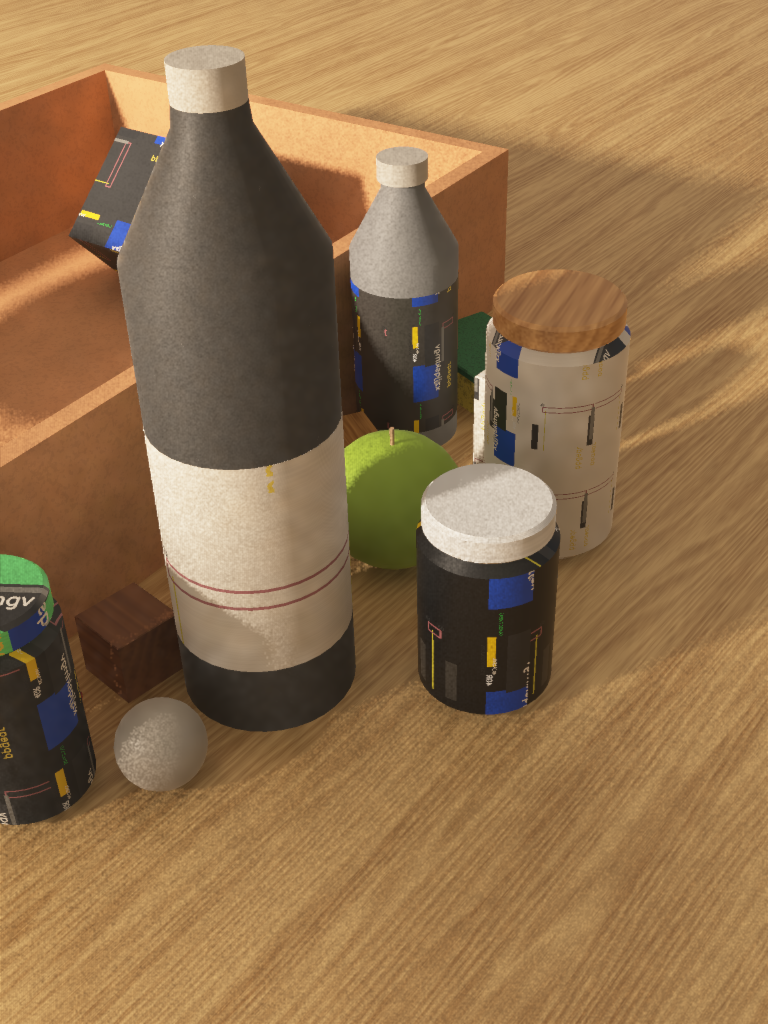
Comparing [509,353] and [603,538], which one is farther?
[603,538]

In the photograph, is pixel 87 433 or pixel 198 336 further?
pixel 87 433

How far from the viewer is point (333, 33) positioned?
61.78 inches

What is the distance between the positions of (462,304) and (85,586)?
38.1 centimetres

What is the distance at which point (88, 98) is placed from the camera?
1082 mm

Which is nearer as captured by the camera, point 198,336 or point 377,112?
point 198,336

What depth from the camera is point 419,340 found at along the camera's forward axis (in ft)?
2.531

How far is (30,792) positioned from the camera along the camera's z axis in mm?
564

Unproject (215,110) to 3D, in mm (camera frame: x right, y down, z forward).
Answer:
(-62, -149, 474)

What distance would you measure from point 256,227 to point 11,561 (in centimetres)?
18.2

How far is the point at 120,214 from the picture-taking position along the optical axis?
0.963 meters

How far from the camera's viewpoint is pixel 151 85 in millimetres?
1065

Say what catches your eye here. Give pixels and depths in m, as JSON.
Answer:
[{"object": "ball", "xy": [160, 744], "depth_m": 0.570}]

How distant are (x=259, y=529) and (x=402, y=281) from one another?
25.0 cm

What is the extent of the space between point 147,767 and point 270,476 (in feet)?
0.476

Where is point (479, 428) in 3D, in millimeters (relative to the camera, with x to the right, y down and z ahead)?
(58, -51, 780)

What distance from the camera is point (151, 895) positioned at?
0.549 m

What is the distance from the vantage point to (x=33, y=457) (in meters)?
0.619
